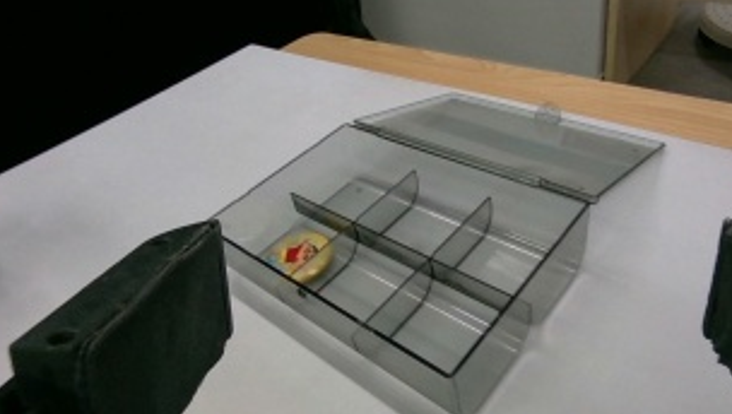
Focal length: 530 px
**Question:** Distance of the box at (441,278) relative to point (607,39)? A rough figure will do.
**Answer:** 137 cm

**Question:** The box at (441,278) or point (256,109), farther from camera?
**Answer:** point (256,109)

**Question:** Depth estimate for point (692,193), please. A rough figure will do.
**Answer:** 31 cm

